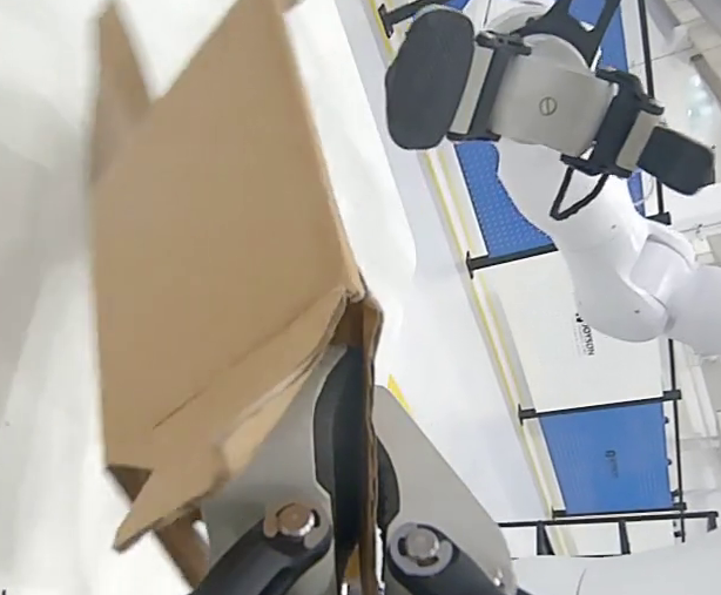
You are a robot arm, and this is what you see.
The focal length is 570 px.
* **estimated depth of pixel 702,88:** 19.8 ft
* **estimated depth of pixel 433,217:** 10.7 ft
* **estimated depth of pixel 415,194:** 10.0 ft
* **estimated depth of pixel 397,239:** 2.4 ft
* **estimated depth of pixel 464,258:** 12.1 ft
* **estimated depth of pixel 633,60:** 9.2 ft
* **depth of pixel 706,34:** 20.4 ft
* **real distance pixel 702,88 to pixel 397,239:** 21.9 ft
